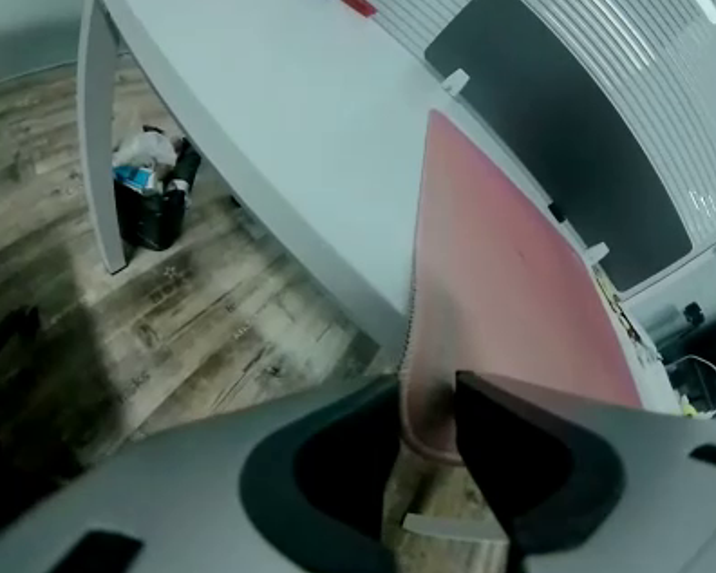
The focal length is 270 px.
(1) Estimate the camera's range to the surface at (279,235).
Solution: Looks like 126 millimeters.
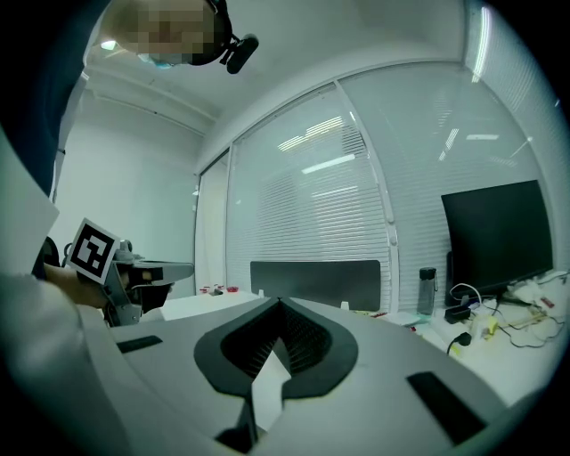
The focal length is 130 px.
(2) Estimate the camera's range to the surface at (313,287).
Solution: Looks like 677 millimeters.
